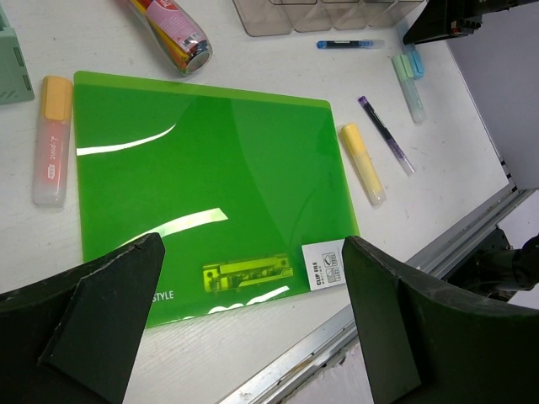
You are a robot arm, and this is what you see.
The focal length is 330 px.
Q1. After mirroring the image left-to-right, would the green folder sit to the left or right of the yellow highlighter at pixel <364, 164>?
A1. right

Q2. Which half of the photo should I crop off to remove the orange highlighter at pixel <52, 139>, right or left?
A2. left

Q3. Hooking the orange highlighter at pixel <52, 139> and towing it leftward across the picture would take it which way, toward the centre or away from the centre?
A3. away from the centre

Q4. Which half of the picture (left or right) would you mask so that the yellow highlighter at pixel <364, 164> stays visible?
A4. left

